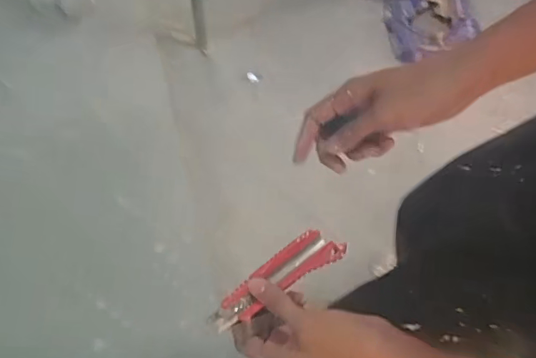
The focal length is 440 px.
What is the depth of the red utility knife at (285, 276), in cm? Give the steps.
Opposite edges: (217, 330), (346, 243)
Physical span across the view ≈ 14.6 cm
Span in pixels = √((346 − 217)² + (330 − 243)²) = 156 px
Depth = focal length × physical span / span in pixels = 440 × 14.6 / 156 = 41.2 cm
